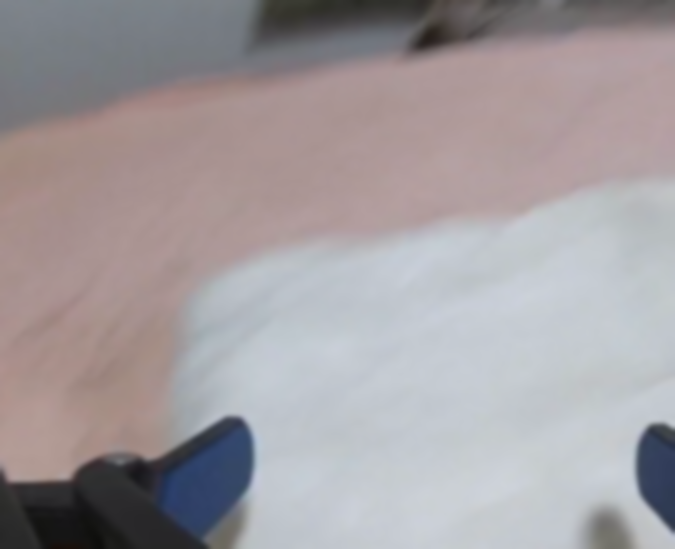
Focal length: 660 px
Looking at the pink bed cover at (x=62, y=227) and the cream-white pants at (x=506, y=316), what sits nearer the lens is the cream-white pants.
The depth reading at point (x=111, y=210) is 44 cm.
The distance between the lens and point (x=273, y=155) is 48 cm.
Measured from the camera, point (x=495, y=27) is 109 cm away.
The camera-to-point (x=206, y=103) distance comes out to 61 cm.
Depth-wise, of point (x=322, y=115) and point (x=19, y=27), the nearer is point (x=322, y=115).
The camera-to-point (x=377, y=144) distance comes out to 48 cm.
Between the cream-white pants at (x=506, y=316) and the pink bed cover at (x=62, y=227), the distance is 31 cm.
